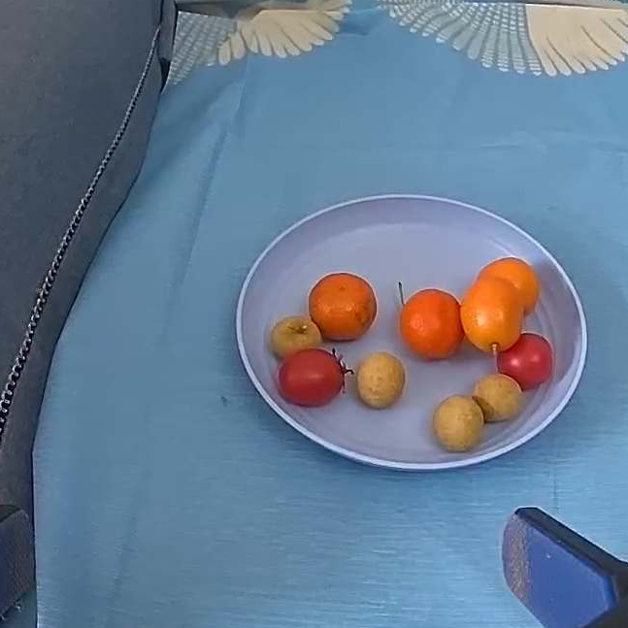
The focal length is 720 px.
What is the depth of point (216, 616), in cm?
32.3
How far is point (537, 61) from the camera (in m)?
0.58
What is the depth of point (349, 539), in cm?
34.3
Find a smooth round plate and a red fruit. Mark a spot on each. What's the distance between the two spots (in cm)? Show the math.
Smooth round plate: at (414, 240), depth ≈ 45.1 cm
Red fruit: at (312, 376), depth ≈ 37.8 cm
Offset across the image ≈ 10.8 cm
Depth offset = 45.1 - 37.8 = 7.3 cm
Straight-line distance = √(offset across the image² + depth offset²) = √(10.8² + 7.3²) = 13.0 cm
